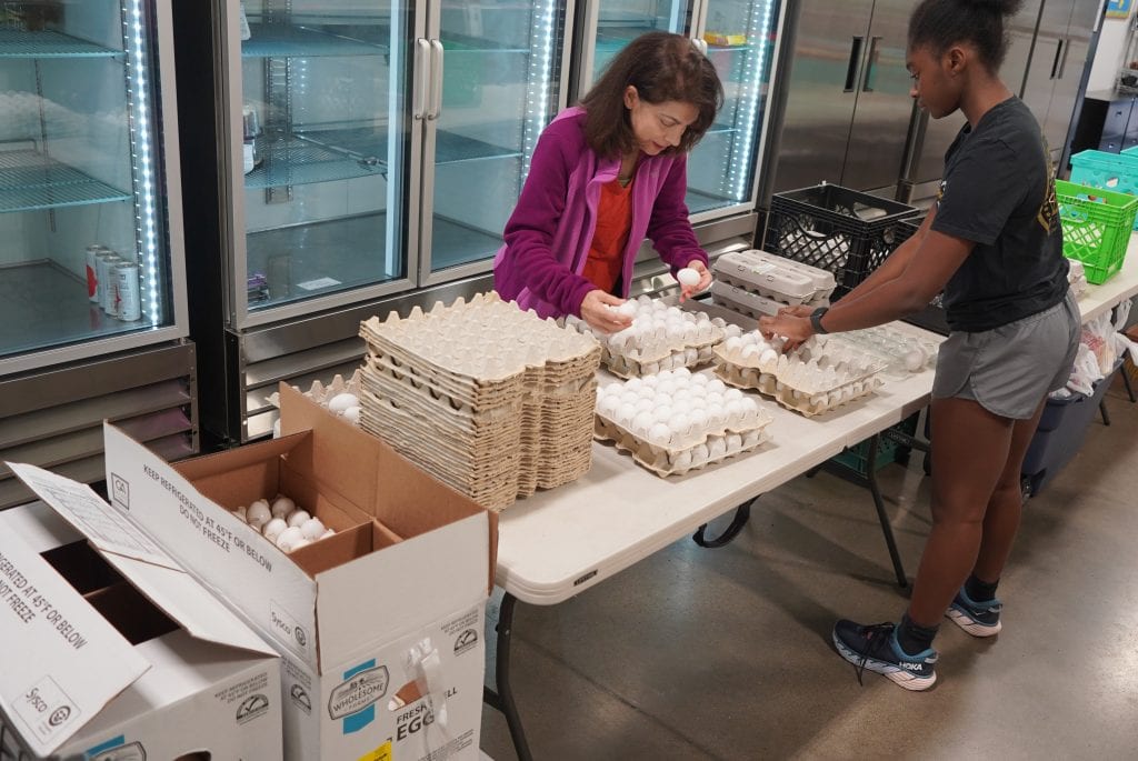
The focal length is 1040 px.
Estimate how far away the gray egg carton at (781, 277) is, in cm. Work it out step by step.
Edge pixels: (716, 259), (830, 295)
True span ≈ 32.4 cm
Apparent span = √((830 − 716)² + (295 − 259)²) = 120 px
Depth = focal length × true span ÷ apparent span = 1040 × 32.4 ÷ 120 = 280.8 cm
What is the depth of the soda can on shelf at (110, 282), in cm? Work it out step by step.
Edge pixels: (109, 249), (104, 313)
True span ≈ 19.4 cm
Apparent span = √((109 − 104)² + (313 − 249)²) = 64 px
Depth = focal length × true span ÷ apparent span = 1040 × 19.4 ÷ 64 = 315.2 cm
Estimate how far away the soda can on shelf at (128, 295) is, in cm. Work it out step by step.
Edge pixels: (125, 260), (130, 322)
True span ≈ 18.6 cm
Apparent span = √((130 − 125)² + (322 − 260)²) = 62 px
Depth = focal length × true span ÷ apparent span = 1040 × 18.6 ÷ 62 = 312.0 cm
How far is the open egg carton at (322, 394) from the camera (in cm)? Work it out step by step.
Edge pixels: (266, 400), (360, 385)
True span ≈ 19.9 cm
Apparent span = √((360 − 266)² + (400 − 385)²) = 95 px
Depth = focal length × true span ÷ apparent span = 1040 × 19.9 ÷ 95 = 217.9 cm
